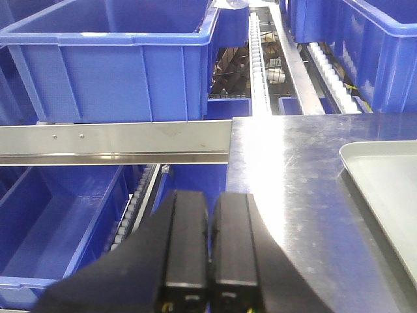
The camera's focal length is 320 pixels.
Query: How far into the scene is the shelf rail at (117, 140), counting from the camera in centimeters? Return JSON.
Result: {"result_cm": 62.2}
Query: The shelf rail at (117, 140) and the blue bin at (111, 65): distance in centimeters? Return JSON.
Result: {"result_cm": 15.4}
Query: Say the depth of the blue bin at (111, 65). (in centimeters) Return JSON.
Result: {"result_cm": 53.2}
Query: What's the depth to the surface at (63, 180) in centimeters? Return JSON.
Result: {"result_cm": 127.3}
